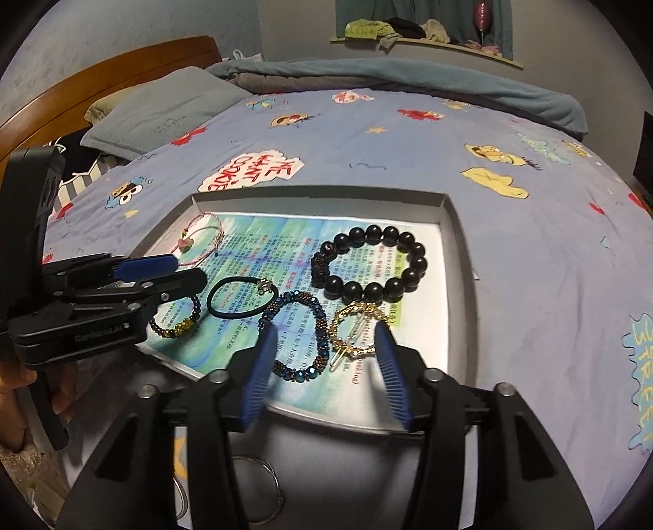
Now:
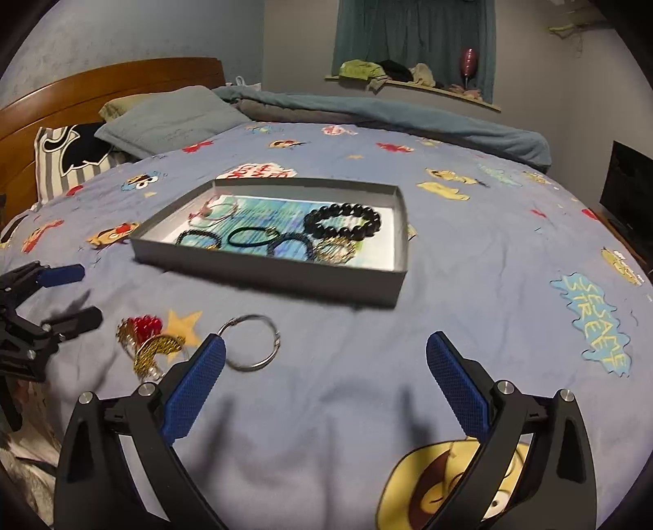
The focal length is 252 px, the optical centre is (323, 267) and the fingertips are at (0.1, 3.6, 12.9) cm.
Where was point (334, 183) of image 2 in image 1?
[352, 191]
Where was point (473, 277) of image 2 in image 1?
[548, 353]
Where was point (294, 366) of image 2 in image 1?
out of view
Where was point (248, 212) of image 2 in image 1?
[237, 242]
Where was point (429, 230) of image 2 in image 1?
[494, 261]
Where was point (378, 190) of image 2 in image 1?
[418, 201]
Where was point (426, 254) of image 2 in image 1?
[494, 317]
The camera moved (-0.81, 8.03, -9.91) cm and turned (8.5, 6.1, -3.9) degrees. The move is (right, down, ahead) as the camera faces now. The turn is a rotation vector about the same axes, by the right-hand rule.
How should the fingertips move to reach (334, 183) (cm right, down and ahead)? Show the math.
Same point in image 1: (352, 191)
Lens distortion: small
With the camera's turn undone = (352, 191) rotated by (-8.5, -6.1, 3.9) degrees = (328, 232)
Parallax in y = 232 - 183 = 49 px
Pixels from centre = 232 - 267 = -35 px
Depth = (focal length × move down - pixels from centre × move ahead) / parallax = (252 × 8.03 - (-35) × (-9.91)) / 49 = (2023.56 - 346.85) / 49 = 1676.71 / 49 = 34.2 cm
Right of the camera ≈ 1.6 cm
Down from the camera ≈ -11.8 cm
Offset = (right, down, depth) - fingertips = (1.6, -11.8, 34.2) - (0.1, 3.6, 12.9) = (1.5, -15.4, 21.3) cm
Between the fingers? no
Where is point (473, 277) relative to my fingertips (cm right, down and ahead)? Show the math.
Same point in image 1: (548, 353)
Lens distortion: too large to triangulate
Estimated depth ≈ 21.8 cm
Right of the camera ≈ 14.9 cm
Down from the camera ≈ 1.0 cm
Offset = (right, down, depth) - fingertips = (14.9, 1.0, 21.8) - (0.1, 3.6, 12.9) = (14.8, -2.6, 8.9) cm
Between the fingers? no
